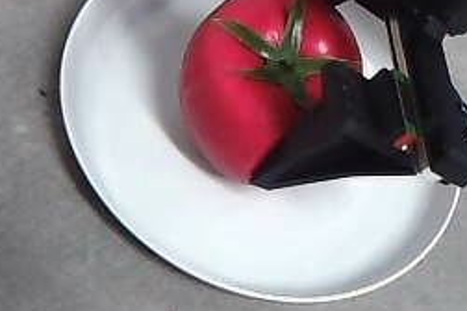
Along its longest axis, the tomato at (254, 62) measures 77 millimetres.
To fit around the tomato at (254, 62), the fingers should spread 55 millimetres.
